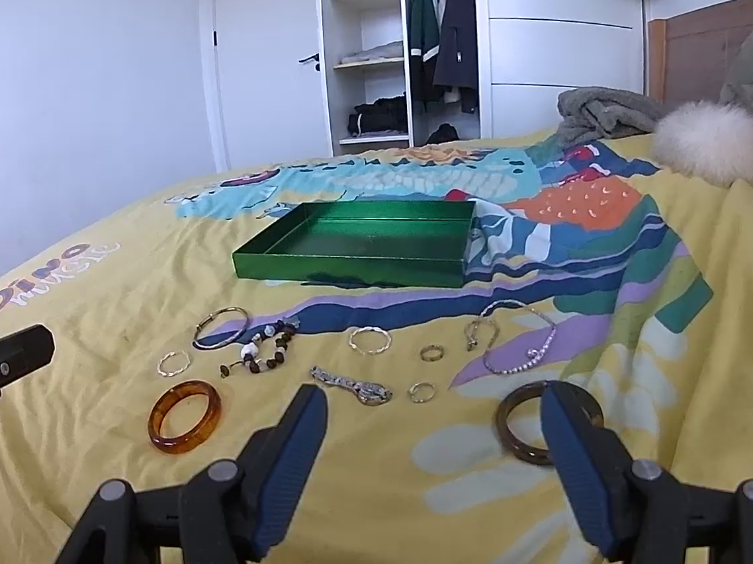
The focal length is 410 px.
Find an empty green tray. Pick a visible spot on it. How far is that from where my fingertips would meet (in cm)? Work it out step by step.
Where the fingertips would meet: at (438, 392), depth ≈ 12.9 cm
Empty green tray: at (350, 266), depth ≈ 46.6 cm
Forward = object depth - fingertip depth = 46.6 - 12.9 = 33.7 cm
Right of the fingertips ≈ -10.0 cm
Down from the fingertips ≈ -5.3 cm
Total distance = sqrt(forward^2 + right^2 + down^2) = sqrt(33.7^2 + (-10.0)^2 + (-5.3)^2) = 35.5 cm
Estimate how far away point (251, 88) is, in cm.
225.7
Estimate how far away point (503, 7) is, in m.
1.415
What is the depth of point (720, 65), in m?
0.782
